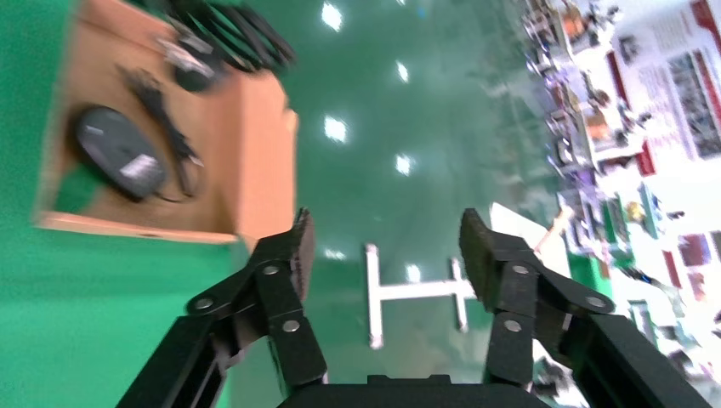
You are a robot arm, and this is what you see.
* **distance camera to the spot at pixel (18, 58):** 32 centimetres
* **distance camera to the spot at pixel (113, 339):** 34 centimetres
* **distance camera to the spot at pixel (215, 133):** 45 centimetres
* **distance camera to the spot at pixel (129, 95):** 38 centimetres
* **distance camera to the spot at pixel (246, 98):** 47 centimetres
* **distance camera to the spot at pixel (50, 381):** 30 centimetres
